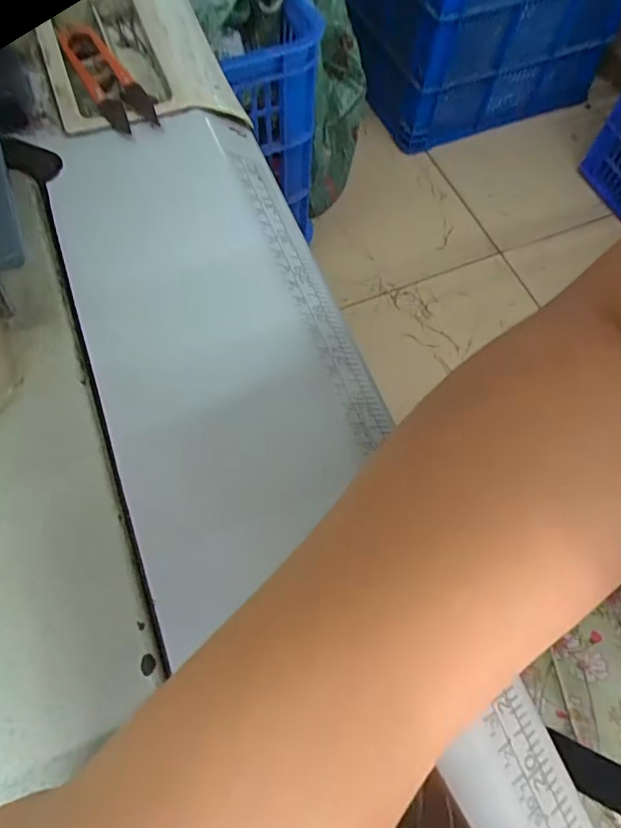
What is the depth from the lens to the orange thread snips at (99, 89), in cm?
31.1
